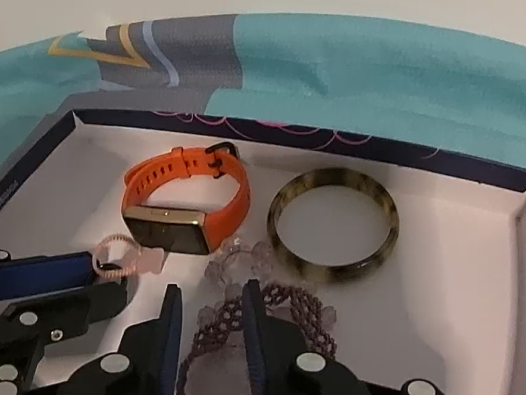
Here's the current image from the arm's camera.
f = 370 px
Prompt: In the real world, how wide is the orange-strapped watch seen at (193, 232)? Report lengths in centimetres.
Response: 6.0 centimetres

